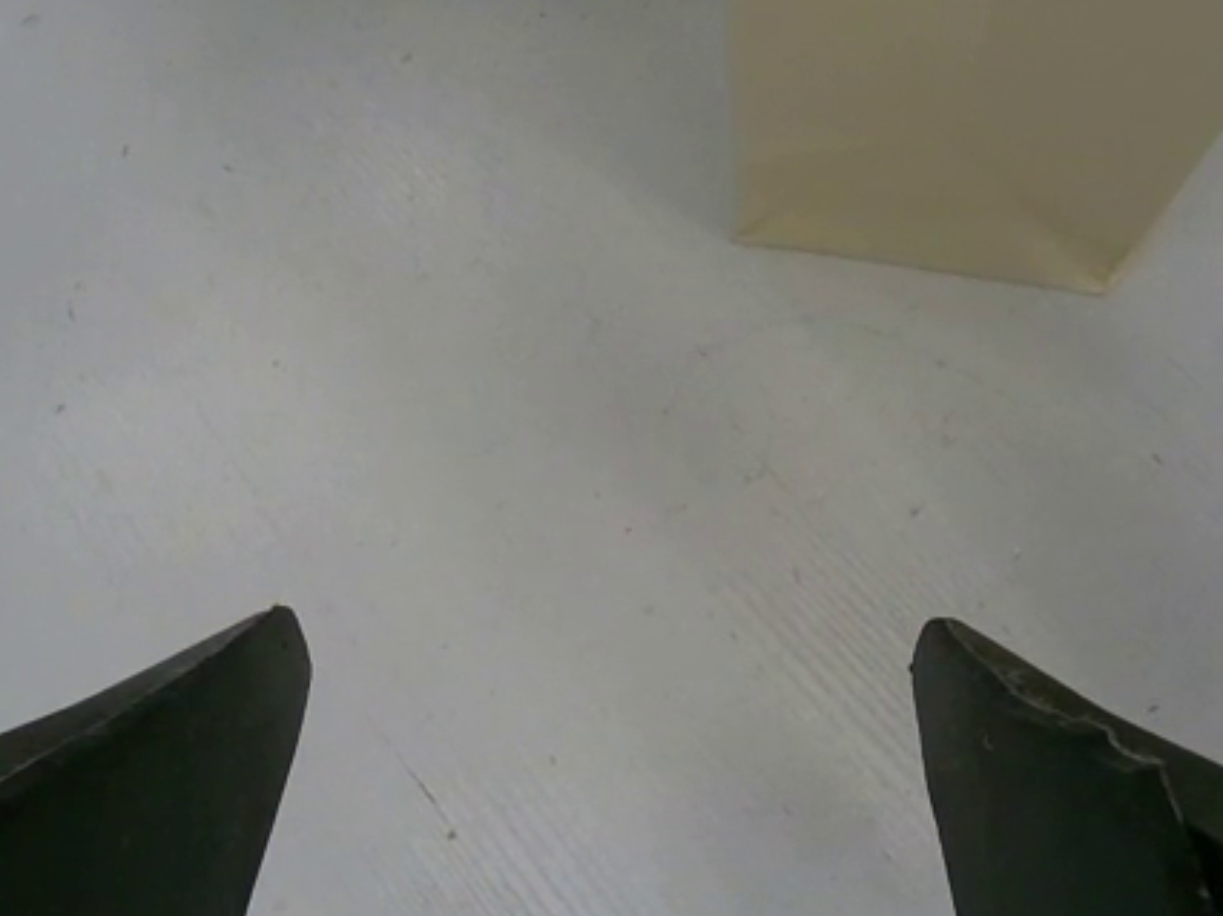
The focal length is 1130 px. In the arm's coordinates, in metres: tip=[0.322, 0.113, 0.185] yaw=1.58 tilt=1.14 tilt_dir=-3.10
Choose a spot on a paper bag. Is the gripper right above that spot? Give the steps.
Paper bag: pixel (1009, 15)
Spot straight below the gripper: (685, 731)
Gap right in the image ≈ 0.071 m
Gap up in the image ≈ 0.130 m
Image right, in the arm's axes = (cos(yaw), sin(yaw)) = (cos(1.58), sin(1.58)) = (-0.009, 1.000)
Image up, in the arm's axes = (-sin(yaw), cos(yaw)) = (-1.000, -0.009)
Move = gap right × image right + gap up × image up = 0.071 × (-0.009, 1.000) + 0.130 × (-1.000, -0.009) = (-0.131, 0.070) m
Target = tip + move = (0.322, 0.113) + (-0.131, 0.070) = (0.191, 0.183) m
Length of the move = √((-0.131)² + 0.070²) = 0.149 m
Lined up (within 0.02 m)? 0.149 ≥ 0.02, so no
